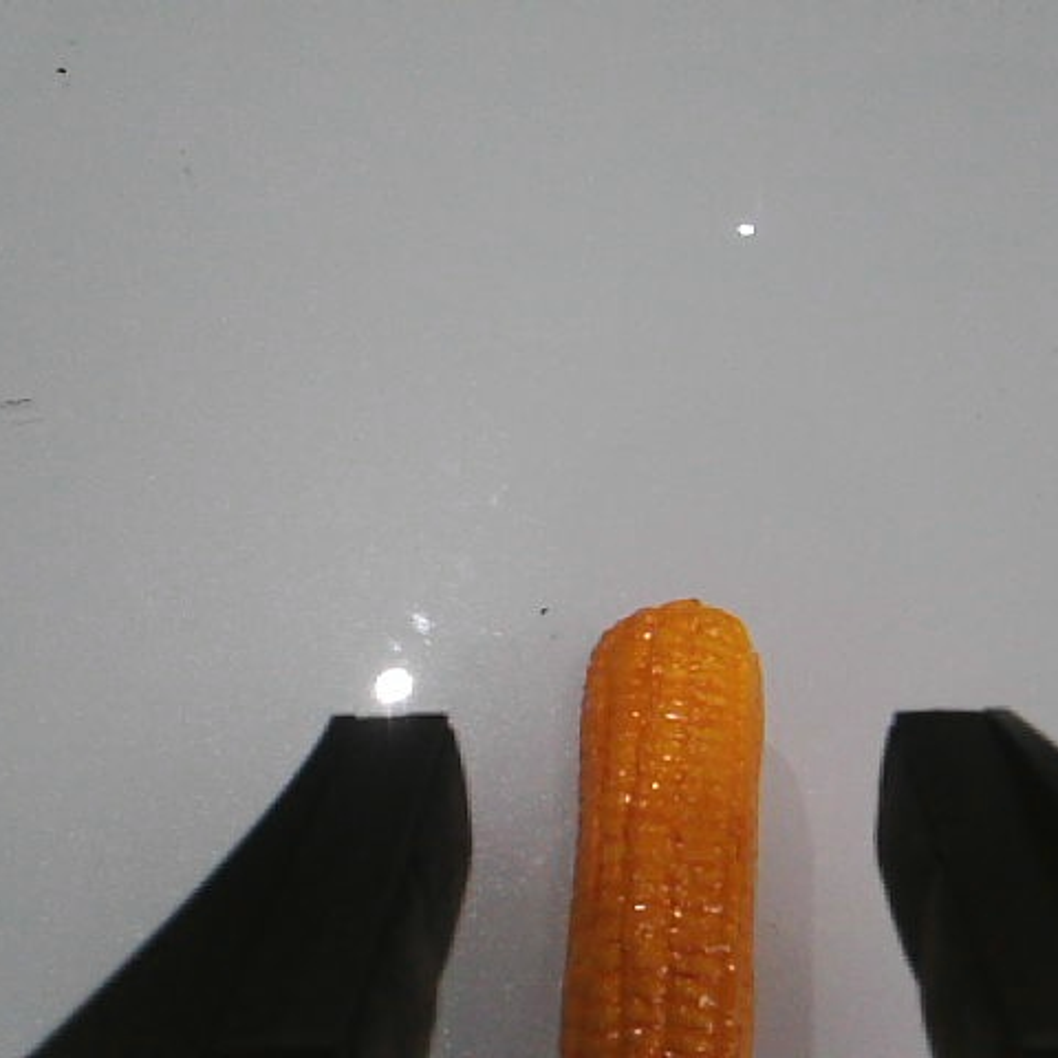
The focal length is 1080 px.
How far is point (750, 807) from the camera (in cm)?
24.1
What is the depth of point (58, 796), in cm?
28.1
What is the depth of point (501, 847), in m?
0.272
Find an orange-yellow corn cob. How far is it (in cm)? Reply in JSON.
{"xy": [660, 975], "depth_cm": 21.3}
